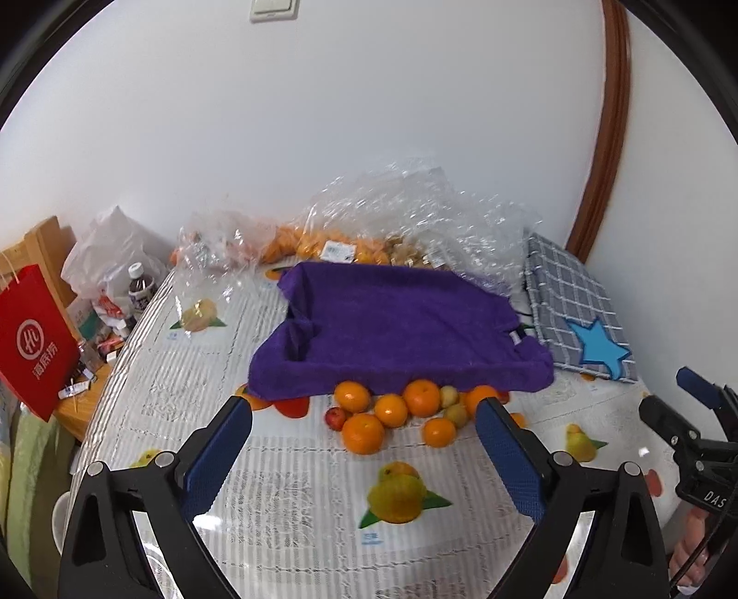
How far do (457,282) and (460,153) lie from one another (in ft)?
0.95

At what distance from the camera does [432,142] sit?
1.557 ft

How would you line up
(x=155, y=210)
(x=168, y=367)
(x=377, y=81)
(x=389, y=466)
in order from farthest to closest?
(x=155, y=210), (x=377, y=81), (x=168, y=367), (x=389, y=466)

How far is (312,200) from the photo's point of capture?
487mm

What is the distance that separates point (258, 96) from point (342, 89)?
0.519ft

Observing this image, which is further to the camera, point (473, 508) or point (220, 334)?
point (220, 334)

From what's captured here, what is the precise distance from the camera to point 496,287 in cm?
43.3

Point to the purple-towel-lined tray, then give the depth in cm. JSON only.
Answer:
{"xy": [392, 322], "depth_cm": 39.3}

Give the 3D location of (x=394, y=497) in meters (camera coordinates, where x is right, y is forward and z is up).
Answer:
(0.027, 0.216, -0.159)

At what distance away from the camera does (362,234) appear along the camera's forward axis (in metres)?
0.51

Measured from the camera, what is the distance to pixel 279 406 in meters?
0.28

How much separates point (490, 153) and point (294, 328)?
1.750 feet

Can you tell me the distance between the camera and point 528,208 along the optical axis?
57.5 cm

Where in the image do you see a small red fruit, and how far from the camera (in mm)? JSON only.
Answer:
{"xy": [336, 417], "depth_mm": 261}

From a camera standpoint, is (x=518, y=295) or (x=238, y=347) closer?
(x=238, y=347)

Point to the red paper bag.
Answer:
(34, 341)

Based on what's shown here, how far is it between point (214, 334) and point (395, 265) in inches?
12.59

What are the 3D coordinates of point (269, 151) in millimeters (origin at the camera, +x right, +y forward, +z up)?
(-181, 457, 323)

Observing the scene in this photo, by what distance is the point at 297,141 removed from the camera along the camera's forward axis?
45.2 cm

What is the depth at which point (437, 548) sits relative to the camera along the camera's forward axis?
0.18 meters

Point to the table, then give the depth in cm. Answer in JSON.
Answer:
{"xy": [295, 543], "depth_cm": 17.4}

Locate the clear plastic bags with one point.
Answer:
[369, 230]
